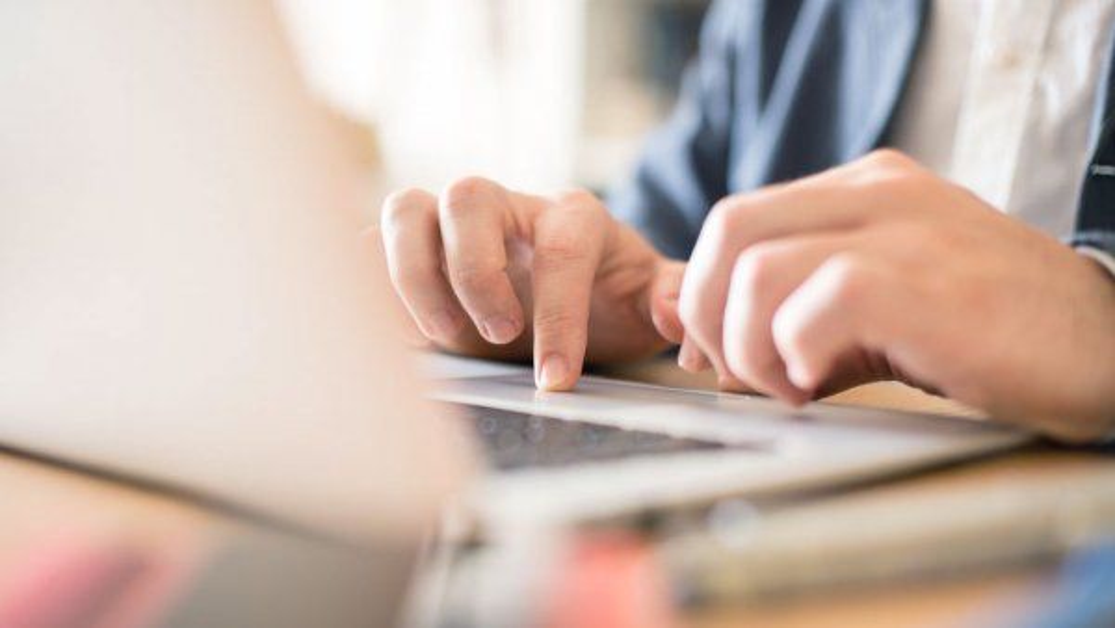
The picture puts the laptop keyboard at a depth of 395 millimeters.
